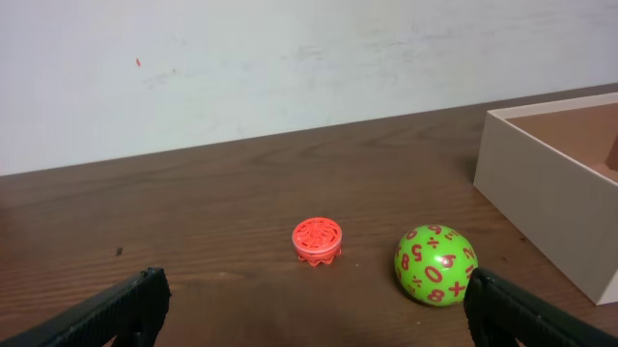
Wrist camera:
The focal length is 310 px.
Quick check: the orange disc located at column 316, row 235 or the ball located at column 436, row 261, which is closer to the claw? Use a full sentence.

Weighing the orange disc located at column 316, row 235 against the ball located at column 436, row 261, the one closer to the hand is the ball.

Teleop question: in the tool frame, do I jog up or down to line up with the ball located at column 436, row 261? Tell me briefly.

Move down.

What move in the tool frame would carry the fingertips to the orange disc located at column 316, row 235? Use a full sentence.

Go 5 mm to the right, 126 mm down and 190 mm forward.

